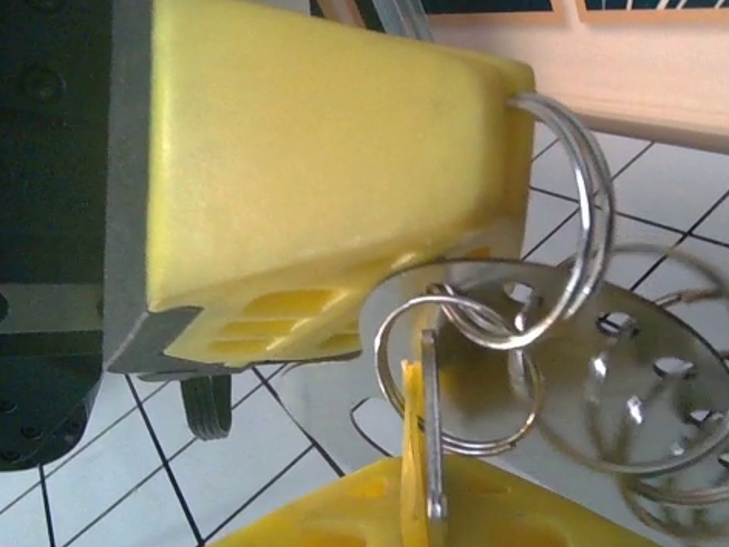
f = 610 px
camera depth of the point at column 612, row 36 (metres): 0.538
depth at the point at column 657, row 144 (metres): 0.535
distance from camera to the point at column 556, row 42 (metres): 0.601
